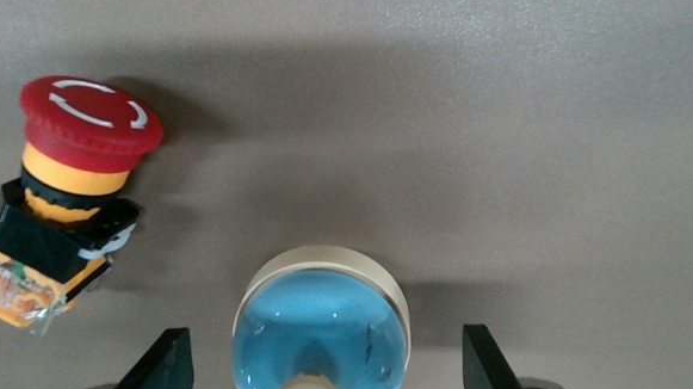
Coming at the translucent blue dome-shaped bell near <319, 352> from the side opposite the red-capped emergency stop button near <68, 183>: is that the left or right in the camera image? Right
To grab the red-capped emergency stop button near <68, 183> from the side while staying clear of the translucent blue dome-shaped bell near <319, 352>, approach from its right or left side, camera's view? Left
